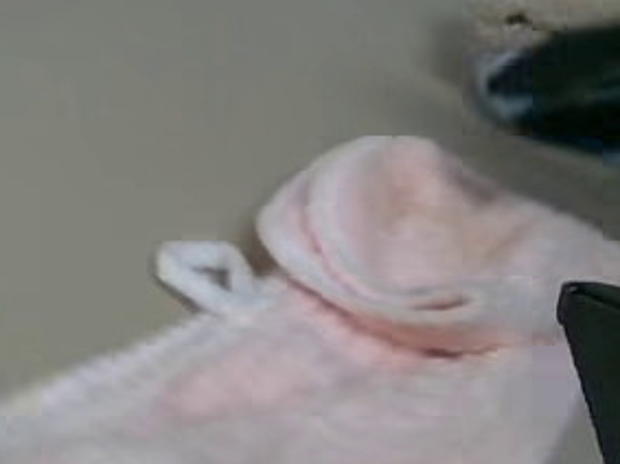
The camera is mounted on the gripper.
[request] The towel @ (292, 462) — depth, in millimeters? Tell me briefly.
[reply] The towel @ (292, 462) appears at a camera distance of 232 mm.
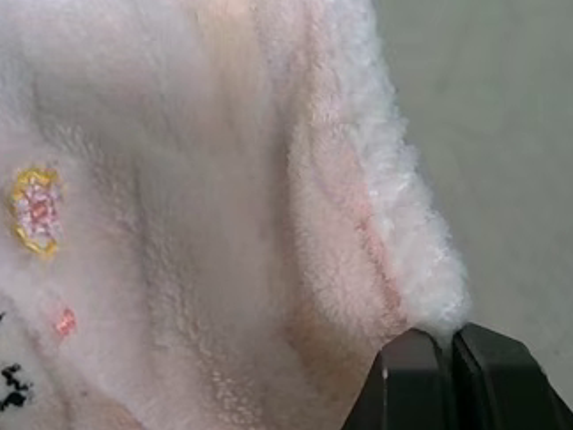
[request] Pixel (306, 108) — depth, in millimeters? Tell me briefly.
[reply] Pixel (306, 108) appears at a camera distance of 116 mm.
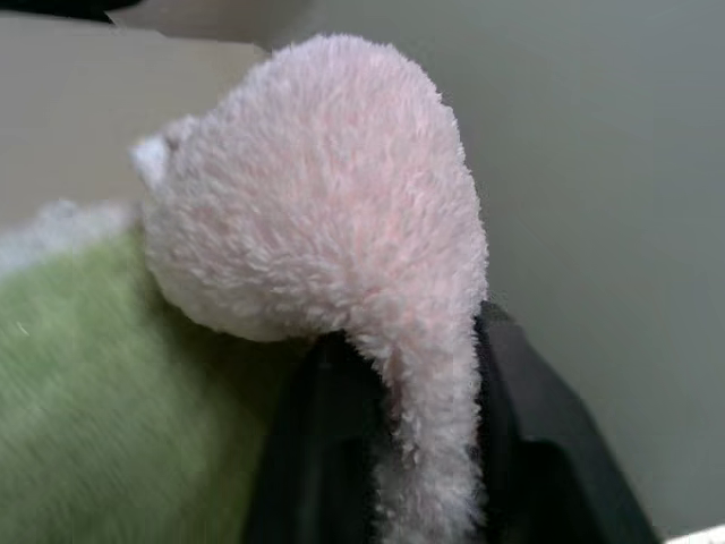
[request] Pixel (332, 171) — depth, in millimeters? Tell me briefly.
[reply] Pixel (332, 171) appears at a camera distance of 71 mm.
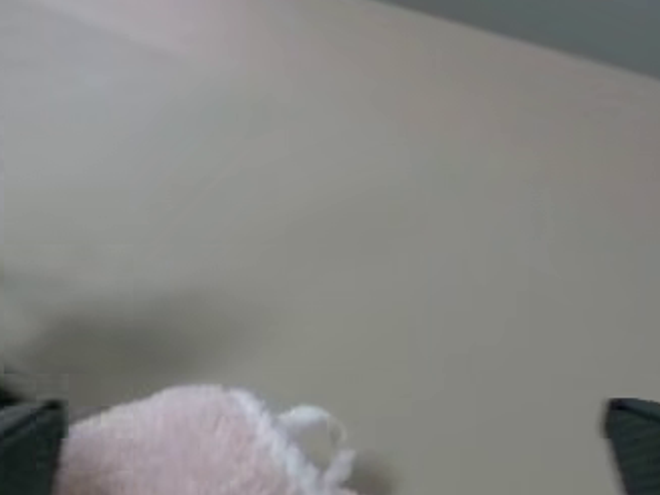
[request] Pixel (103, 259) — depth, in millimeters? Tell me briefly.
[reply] Pixel (103, 259) appears at a camera distance of 346 mm.
